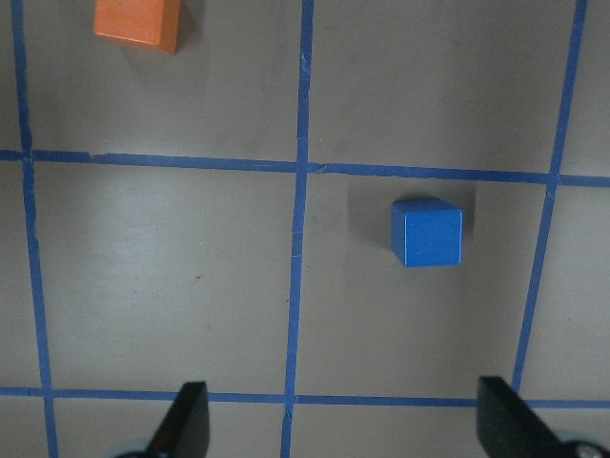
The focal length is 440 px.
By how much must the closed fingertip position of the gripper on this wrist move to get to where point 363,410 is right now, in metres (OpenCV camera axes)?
(0.045, 0.134, 0.303)

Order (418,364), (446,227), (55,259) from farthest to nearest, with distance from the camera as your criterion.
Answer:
(418,364), (55,259), (446,227)

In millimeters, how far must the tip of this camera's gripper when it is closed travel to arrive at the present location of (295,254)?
265

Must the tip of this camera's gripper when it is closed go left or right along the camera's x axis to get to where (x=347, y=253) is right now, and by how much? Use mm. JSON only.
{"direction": "right", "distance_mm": 24}

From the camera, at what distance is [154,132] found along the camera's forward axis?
0.39 metres

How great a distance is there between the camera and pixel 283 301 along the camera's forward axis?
43.2 cm

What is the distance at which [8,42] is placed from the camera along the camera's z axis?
370 mm

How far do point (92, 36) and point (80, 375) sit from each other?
321 mm

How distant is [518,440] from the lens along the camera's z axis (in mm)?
117

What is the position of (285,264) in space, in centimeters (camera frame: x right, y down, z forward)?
(-2.4, 3.7, 42.4)

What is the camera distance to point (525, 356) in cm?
45.6

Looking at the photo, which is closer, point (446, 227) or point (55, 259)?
point (446, 227)

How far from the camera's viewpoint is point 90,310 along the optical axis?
1.398 ft

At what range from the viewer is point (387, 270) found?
42.9cm

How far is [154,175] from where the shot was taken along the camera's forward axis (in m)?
0.40

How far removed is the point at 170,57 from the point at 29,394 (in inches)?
14.26

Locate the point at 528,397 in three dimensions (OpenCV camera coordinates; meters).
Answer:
(0.232, 0.182, 0.467)

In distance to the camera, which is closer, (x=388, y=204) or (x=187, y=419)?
(x=187, y=419)

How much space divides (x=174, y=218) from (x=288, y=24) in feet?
0.66

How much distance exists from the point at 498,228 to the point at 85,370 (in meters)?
0.43

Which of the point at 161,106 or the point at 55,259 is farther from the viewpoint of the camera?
the point at 55,259

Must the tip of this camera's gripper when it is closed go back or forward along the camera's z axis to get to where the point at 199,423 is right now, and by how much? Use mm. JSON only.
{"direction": "back", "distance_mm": 25}

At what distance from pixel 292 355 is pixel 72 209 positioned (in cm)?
25.1

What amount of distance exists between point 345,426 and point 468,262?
0.21m

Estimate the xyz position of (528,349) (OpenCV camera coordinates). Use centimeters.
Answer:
(22.5, 12.8, 45.5)

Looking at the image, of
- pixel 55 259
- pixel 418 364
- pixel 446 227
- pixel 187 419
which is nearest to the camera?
pixel 187 419

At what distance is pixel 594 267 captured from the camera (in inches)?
17.22
